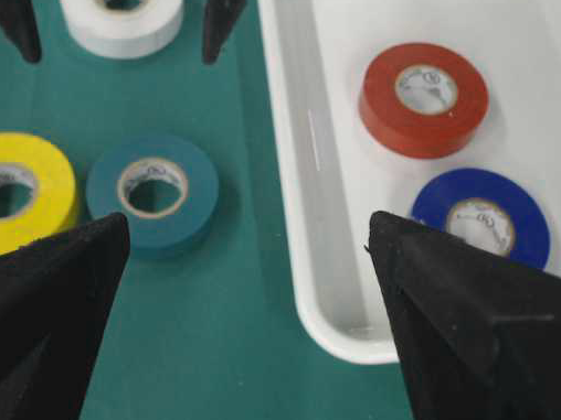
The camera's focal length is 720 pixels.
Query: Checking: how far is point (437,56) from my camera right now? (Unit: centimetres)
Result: 42.7 cm
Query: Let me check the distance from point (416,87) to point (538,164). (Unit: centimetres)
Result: 8.3 cm
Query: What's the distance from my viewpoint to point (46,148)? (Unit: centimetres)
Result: 37.3 cm
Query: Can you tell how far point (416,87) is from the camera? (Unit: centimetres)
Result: 42.8 cm
